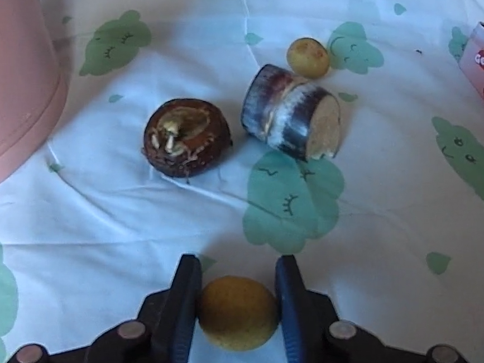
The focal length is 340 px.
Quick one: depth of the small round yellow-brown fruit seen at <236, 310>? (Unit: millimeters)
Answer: Depth: 100 mm.
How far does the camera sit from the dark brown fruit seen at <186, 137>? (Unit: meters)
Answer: I'd say 0.14 m.
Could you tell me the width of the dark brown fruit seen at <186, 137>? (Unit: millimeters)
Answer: 39 mm
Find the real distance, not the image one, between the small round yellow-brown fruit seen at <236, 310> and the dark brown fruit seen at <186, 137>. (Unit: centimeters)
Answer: Estimated: 8 cm.
